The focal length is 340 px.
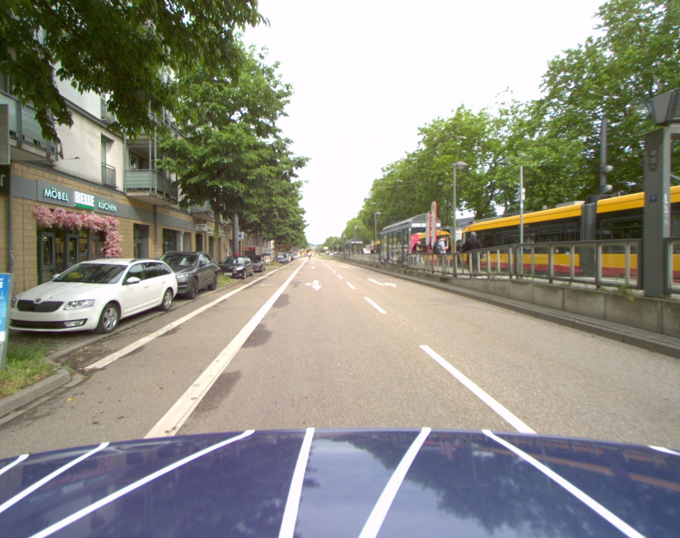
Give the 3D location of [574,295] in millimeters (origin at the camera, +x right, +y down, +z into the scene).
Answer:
(4666, 528, 7370)

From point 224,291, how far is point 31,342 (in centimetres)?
931

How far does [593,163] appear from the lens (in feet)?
101

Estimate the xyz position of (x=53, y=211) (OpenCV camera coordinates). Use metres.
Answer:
(-9.90, -1.98, 10.94)

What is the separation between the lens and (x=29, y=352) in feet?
17.2

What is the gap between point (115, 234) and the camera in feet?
47.5

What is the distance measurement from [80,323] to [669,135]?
1027 cm

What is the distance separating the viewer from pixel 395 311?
31.8 feet

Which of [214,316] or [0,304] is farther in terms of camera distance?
[214,316]

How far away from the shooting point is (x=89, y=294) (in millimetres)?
6512

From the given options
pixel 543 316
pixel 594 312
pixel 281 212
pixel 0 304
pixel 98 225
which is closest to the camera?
pixel 0 304

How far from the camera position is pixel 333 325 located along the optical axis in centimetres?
787

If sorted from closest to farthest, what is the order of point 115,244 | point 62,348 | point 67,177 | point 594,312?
point 62,348
point 594,312
point 67,177
point 115,244

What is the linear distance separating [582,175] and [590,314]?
32020 mm

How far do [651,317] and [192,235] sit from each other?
24.8 m

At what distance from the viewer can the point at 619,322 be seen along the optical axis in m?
6.35

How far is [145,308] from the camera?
800cm

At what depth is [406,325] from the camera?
772cm

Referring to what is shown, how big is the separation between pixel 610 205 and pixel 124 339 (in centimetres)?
1657

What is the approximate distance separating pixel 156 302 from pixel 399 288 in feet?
31.8

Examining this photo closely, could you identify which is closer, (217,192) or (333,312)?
(333,312)

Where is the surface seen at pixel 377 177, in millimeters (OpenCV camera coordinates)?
(5851, -14962, 56533)

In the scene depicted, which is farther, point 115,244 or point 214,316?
point 115,244
